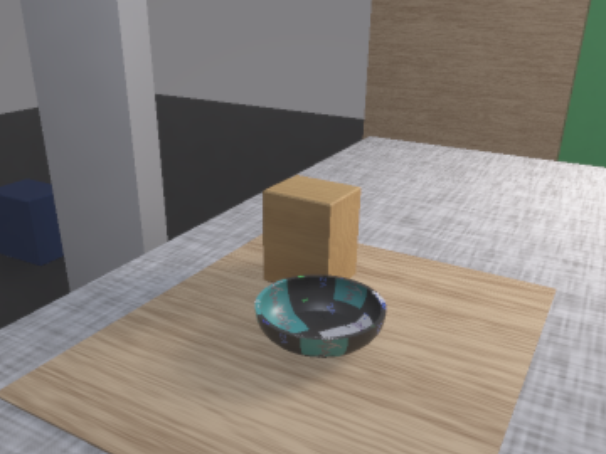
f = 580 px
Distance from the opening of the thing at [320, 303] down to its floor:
2.3 centimeters
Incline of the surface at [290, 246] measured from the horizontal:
90°
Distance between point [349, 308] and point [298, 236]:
7.3 centimeters
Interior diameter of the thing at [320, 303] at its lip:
8.9 centimeters
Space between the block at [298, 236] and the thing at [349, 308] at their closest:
0.9 centimeters
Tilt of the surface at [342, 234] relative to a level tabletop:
90°
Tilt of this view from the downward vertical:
68°
